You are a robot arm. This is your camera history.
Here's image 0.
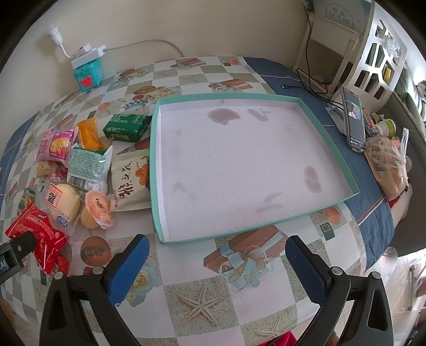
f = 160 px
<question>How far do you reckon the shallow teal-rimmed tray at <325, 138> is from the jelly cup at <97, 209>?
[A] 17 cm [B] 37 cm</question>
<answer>[B] 37 cm</answer>
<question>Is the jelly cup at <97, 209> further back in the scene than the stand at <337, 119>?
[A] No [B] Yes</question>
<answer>[A] No</answer>
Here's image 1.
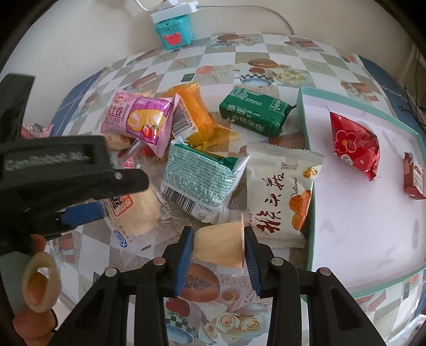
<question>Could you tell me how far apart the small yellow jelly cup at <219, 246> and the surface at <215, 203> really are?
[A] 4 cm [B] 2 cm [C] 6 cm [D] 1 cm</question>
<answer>[A] 4 cm</answer>
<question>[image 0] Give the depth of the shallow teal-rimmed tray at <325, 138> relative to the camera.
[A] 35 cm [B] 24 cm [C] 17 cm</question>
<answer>[B] 24 cm</answer>
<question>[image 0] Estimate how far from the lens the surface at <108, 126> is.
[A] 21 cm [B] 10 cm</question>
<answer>[A] 21 cm</answer>
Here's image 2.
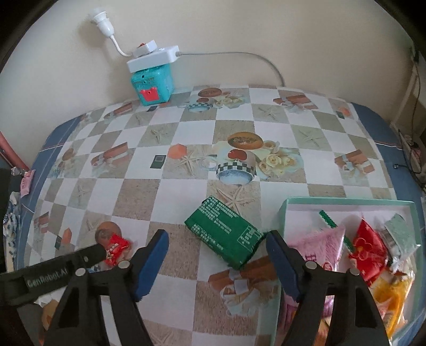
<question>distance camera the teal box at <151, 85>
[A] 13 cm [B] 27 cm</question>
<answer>[B] 27 cm</answer>
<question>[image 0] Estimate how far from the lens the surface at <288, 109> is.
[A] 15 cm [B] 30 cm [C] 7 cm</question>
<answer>[B] 30 cm</answer>
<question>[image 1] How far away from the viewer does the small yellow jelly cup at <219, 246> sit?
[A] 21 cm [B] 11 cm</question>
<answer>[B] 11 cm</answer>
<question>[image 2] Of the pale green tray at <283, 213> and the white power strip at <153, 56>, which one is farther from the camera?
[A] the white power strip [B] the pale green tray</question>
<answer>[A] the white power strip</answer>
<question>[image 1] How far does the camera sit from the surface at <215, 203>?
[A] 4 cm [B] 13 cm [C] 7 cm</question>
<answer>[B] 13 cm</answer>
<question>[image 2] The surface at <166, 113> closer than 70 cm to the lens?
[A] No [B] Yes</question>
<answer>[B] Yes</answer>
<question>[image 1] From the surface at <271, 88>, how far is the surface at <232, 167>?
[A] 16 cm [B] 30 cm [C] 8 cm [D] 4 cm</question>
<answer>[A] 16 cm</answer>
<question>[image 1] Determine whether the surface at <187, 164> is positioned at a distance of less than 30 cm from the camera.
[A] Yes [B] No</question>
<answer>[A] Yes</answer>
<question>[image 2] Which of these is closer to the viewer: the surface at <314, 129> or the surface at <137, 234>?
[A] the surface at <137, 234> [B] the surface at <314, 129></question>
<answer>[A] the surface at <137, 234></answer>
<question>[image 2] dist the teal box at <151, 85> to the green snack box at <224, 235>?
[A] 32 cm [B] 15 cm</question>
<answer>[A] 32 cm</answer>
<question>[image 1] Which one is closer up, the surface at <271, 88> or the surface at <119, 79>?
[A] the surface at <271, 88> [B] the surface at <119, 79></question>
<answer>[A] the surface at <271, 88></answer>
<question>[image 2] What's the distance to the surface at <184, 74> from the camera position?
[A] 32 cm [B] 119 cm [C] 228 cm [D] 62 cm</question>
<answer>[A] 32 cm</answer>
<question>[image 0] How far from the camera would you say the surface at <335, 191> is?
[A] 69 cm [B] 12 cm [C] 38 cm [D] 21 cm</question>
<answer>[D] 21 cm</answer>
